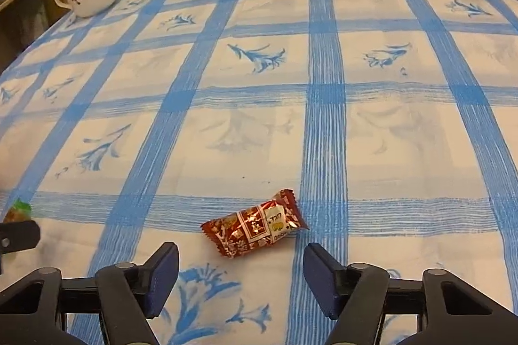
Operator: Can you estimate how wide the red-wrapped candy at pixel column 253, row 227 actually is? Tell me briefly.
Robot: 0.8 inches wide.
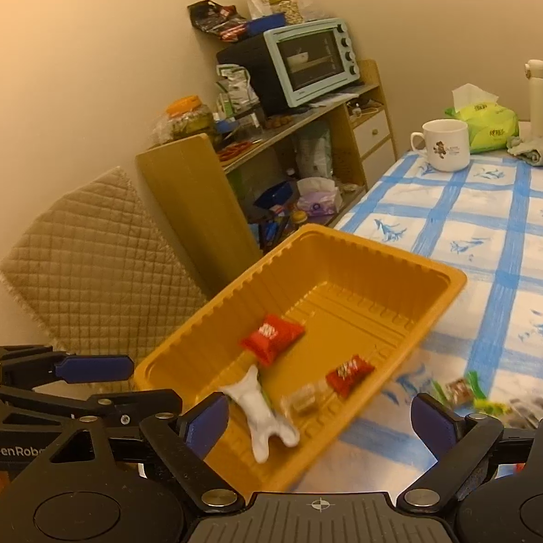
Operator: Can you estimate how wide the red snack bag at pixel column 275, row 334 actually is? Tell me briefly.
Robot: 1.4 inches wide.
